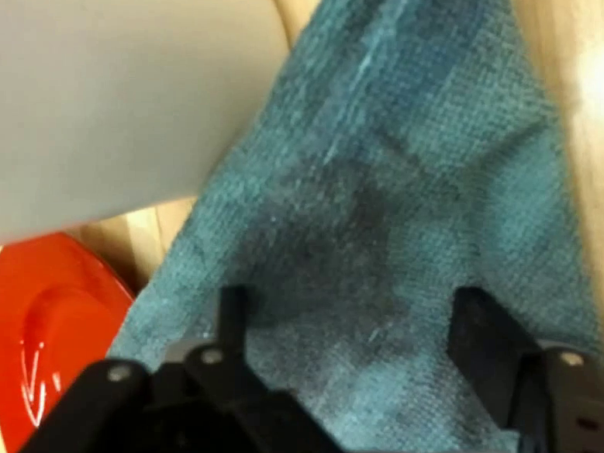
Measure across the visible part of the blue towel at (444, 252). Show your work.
Physical size ≈ 10.3 cm
Opposite edges: (249, 132), (603, 350)
Apparent size = √((603 − 249)² + (350 − 132)²) = 416 px
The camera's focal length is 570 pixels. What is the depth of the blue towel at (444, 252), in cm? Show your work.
Depth = focal length × physical size / apparent size = 570 × 10.3 / 416 = 14.1 cm
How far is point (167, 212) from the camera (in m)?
0.264
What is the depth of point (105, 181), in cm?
15.3
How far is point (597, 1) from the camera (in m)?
0.132
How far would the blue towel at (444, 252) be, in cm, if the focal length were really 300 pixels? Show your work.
Depth = focal length × physical size / apparent size = 300 × 10.3 / 416 = 7.4 cm
